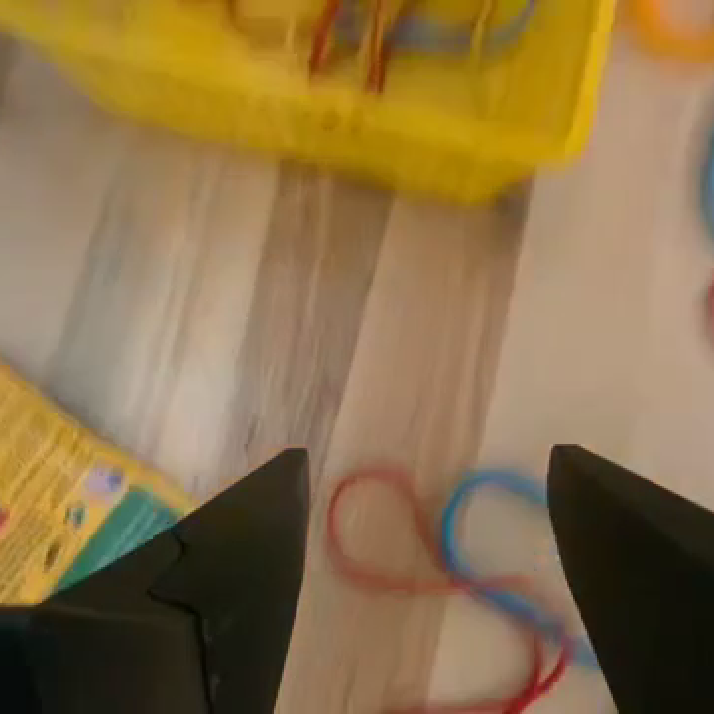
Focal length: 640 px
Determine whether the yellow basket at (227,96) is positioned to the right of the gripper in the frame.
No.
In the robot's wrist image, does the tool tip move up or down to aim at the yellow basket at (227,96)?
Up.
how far forward along the tool axis is the yellow basket at (227,96) relative to the finger tips
0.079 m.
